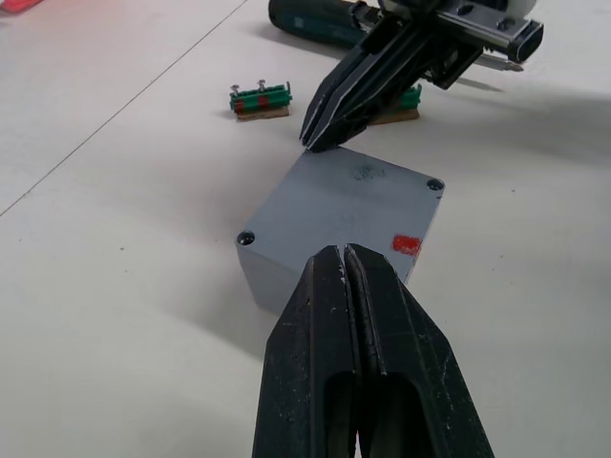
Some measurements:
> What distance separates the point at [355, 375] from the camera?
That's 58 mm.
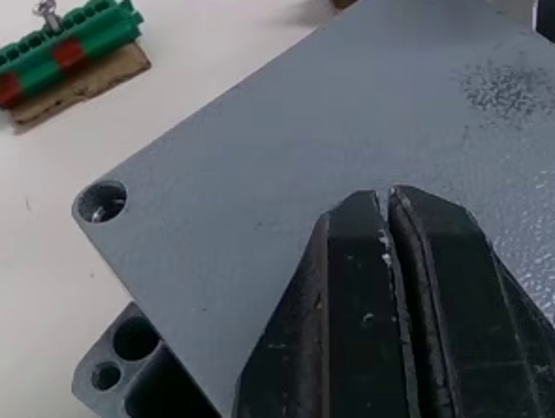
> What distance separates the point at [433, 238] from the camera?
That's 83 mm.
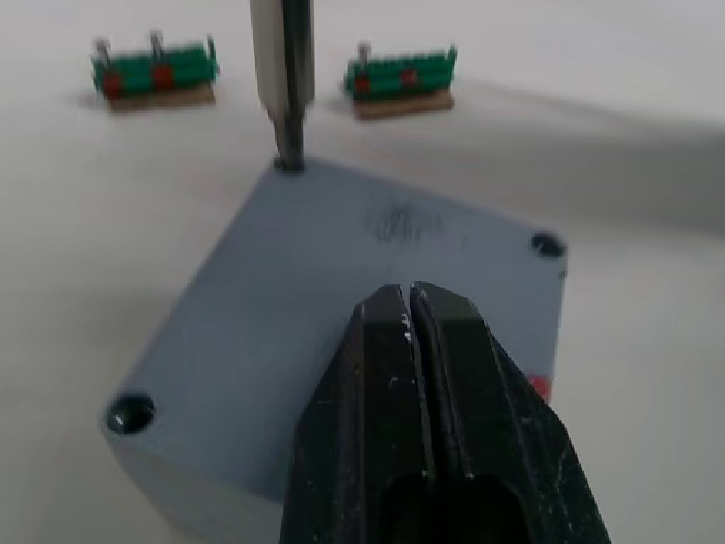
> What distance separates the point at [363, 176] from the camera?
That's 134 mm.
